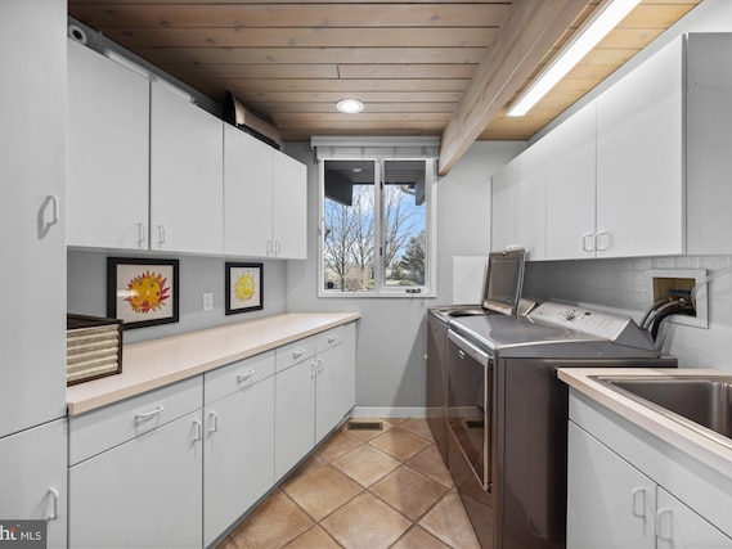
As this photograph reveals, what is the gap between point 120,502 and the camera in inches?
43.5

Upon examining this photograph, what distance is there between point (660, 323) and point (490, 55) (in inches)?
58.8

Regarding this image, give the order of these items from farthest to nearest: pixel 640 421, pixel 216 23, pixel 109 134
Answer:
1. pixel 216 23
2. pixel 109 134
3. pixel 640 421

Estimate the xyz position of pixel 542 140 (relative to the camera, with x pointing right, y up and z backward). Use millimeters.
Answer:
(1085, 821, -2066)

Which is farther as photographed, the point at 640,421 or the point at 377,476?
the point at 377,476

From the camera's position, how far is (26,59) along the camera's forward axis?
905 millimetres

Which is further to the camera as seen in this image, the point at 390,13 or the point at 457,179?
the point at 457,179

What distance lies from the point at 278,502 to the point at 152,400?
1093mm

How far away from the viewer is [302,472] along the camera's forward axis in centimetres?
215

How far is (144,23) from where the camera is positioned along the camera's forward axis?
61.8 inches

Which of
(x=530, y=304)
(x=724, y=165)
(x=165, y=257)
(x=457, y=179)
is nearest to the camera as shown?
(x=724, y=165)

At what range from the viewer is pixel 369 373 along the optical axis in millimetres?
2984

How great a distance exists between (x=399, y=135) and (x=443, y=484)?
2593mm

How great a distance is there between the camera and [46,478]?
933 mm

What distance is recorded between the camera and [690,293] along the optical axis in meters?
1.42

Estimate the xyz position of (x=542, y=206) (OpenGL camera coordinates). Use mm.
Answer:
(1069, 412, -2036)

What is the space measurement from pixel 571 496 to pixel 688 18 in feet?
6.56

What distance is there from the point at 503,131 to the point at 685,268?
1761 mm

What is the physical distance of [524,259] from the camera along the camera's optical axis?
225 cm

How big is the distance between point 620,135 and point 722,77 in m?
0.32

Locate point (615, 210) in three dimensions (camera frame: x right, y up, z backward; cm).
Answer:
(107, 27, -143)

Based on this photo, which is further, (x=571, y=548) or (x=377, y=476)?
(x=377, y=476)

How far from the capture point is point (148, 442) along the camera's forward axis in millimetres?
1191
